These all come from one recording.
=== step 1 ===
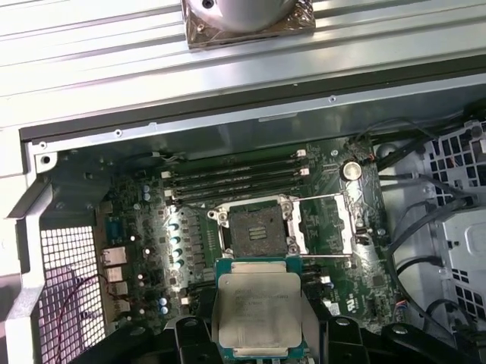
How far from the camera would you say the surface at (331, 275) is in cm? 32.7
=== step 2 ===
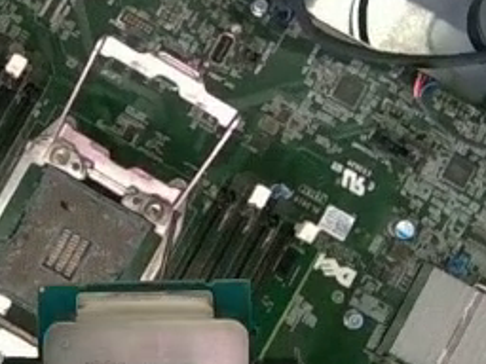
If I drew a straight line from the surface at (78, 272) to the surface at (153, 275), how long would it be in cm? 3.2
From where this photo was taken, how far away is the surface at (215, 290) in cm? 17.0
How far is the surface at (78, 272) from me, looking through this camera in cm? 32.1
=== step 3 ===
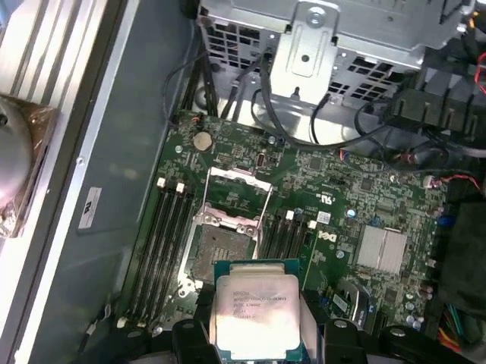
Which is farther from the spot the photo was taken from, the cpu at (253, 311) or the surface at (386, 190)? surface at (386, 190)
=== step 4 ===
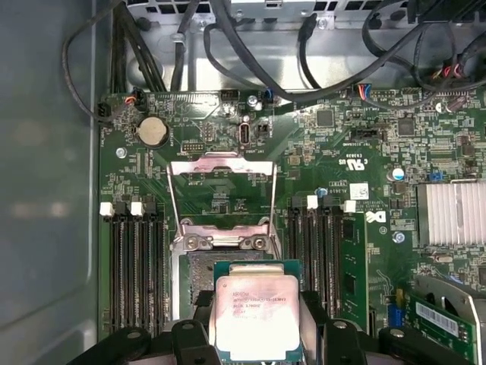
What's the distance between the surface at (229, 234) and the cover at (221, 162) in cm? 5.0
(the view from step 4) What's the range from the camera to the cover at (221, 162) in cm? 21.2
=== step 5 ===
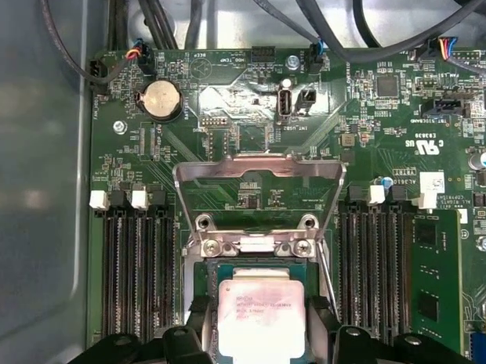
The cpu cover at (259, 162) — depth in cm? 17.0
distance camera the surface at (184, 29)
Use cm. 19.1
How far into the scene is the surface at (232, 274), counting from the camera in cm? 15.8
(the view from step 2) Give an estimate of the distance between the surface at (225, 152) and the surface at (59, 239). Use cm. 8.0
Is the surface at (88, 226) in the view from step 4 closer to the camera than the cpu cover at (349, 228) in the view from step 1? yes
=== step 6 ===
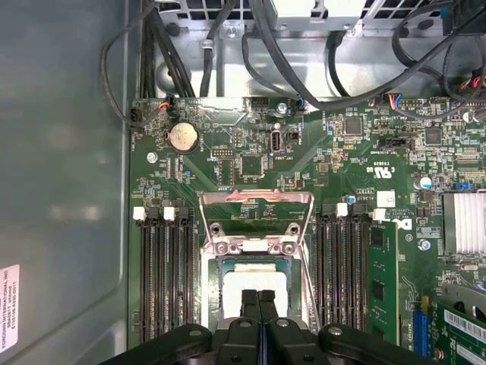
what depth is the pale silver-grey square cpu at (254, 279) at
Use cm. 20.4
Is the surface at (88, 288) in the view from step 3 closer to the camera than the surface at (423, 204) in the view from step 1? yes
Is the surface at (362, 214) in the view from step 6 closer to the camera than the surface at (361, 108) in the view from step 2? yes
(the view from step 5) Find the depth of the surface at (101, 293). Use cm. 16.1
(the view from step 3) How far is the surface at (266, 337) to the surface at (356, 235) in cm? 20.1
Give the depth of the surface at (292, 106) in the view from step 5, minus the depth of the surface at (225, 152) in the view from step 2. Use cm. -17.4
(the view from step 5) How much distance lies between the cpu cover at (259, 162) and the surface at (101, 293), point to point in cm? 10.9
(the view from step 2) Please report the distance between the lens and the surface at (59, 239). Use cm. 31.9
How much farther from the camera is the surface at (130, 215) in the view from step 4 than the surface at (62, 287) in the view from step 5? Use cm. 5.9
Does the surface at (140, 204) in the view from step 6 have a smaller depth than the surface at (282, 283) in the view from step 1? no
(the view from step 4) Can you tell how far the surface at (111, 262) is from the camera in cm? 20.8
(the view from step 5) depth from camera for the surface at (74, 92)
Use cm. 16.0
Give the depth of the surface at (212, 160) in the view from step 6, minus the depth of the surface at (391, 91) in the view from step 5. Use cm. 4.9
